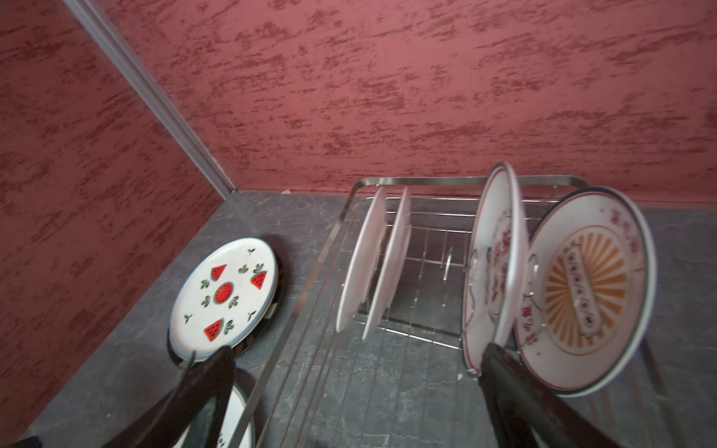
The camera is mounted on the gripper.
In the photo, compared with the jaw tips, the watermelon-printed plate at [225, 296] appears higher.
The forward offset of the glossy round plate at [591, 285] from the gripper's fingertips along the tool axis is 4.4 inches.
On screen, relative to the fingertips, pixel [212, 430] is lower.
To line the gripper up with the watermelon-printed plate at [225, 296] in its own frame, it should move 9.2 inches left and 9.0 inches down.
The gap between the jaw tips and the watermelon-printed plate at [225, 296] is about 17.1 inches.
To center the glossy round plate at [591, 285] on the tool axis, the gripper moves 8.1 inches right and 2.3 inches down.
